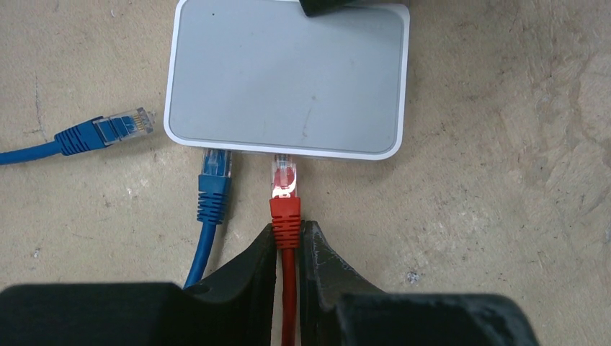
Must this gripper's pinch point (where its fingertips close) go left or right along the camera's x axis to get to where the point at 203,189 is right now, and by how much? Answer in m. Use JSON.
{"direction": "left", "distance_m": 0.041}

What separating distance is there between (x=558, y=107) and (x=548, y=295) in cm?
9.3

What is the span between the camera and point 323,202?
0.501ft

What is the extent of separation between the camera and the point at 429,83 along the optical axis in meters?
0.15

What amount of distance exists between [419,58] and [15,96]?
208 mm

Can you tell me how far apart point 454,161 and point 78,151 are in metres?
0.18

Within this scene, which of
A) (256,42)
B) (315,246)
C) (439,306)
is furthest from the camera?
(256,42)

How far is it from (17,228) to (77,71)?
0.279 feet

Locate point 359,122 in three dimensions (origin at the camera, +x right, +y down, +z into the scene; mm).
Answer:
(21, -23, 133)

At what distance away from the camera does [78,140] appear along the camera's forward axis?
0.452ft

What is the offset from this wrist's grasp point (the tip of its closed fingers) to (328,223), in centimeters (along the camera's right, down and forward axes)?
(1.7, -0.1, 0.4)

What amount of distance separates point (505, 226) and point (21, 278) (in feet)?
0.80

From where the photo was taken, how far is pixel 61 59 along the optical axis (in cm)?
15.9

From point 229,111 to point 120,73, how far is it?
0.07 meters

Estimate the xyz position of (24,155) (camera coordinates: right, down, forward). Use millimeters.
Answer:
(-139, -10, 148)

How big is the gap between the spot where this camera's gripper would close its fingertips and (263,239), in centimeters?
3.1

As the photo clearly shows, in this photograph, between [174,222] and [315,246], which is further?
[174,222]

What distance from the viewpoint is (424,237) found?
151 mm

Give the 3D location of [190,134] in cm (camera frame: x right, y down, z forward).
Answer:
(-5.3, -1.8, 13.6)

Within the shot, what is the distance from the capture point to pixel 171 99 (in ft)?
0.44

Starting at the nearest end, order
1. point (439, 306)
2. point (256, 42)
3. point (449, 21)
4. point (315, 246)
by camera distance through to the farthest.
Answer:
1. point (439, 306)
2. point (315, 246)
3. point (256, 42)
4. point (449, 21)

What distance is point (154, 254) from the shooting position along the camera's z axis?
153 millimetres

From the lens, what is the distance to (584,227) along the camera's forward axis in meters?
0.15

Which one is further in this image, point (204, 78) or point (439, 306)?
point (204, 78)

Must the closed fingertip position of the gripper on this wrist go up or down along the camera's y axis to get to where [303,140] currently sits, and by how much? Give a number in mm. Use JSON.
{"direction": "up", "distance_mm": 39}

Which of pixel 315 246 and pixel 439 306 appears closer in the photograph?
pixel 439 306

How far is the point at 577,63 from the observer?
153 mm
